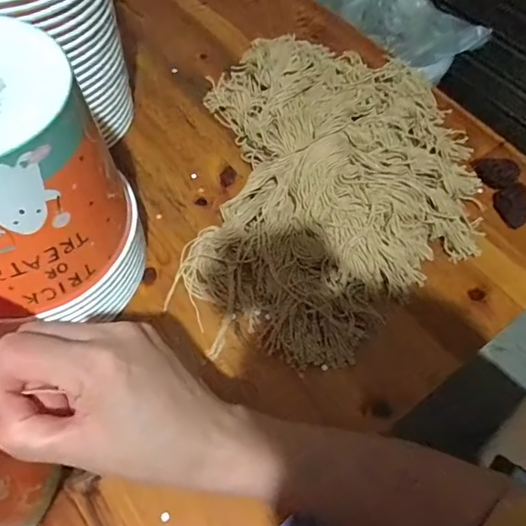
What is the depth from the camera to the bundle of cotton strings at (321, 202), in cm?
45.7
